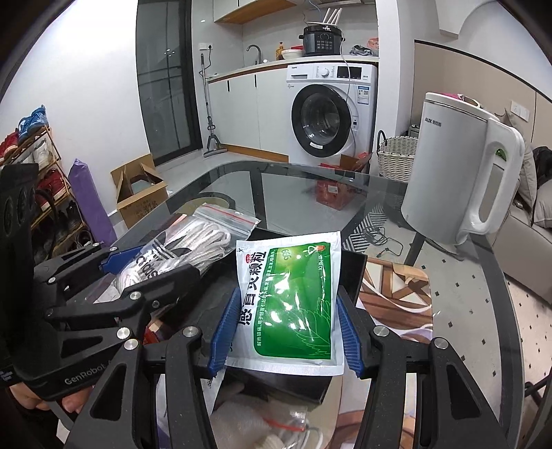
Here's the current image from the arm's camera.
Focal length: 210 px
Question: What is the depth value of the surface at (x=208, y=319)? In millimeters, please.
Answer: Around 87 mm.

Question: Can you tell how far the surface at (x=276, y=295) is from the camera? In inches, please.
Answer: It's 4.4 in away.

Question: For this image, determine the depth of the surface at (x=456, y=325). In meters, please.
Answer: About 0.555 m from the camera.

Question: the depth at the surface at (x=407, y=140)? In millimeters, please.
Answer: 946 mm from the camera.

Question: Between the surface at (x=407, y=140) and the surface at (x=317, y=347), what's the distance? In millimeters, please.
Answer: About 1237 mm, straight-line.

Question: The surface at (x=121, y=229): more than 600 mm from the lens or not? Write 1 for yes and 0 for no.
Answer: 1

